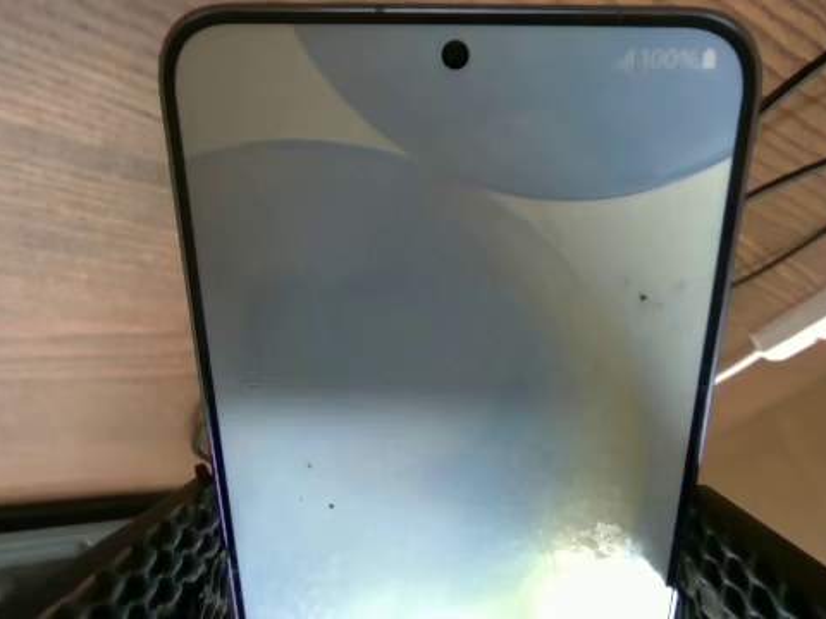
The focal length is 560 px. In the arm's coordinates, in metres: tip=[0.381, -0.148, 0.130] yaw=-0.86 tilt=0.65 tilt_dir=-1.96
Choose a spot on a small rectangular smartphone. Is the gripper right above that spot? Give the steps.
Small rectangular smartphone: pixel (462, 169)
Spot straight below the gripper: (455, 508)
Error right in the image ≈ 0.011 m
Error up in the image ≈ 0.048 m
Image right, in the arm's axes = (cos(yaw), sin(yaw)) = (cos(-0.86), sin(-0.86)) = (0.652, -0.758)
Image up, in the arm's axes = (-sin(yaw), cos(yaw)) = (0.758, 0.652)
Move = error right * image right + error up * image up = 0.011 * (0.652, -0.758) + 0.048 * (0.758, 0.652) = (0.044, 0.023) m
Goal = tip + move = (0.381, -0.148) + (0.044, 0.023) = (0.425, -0.125) m
Length of the move = sqrt(0.044^2 + 0.023^2) = 0.050 m
Lined up (within 0.02 m)? 0.050 >= 0.02, so no
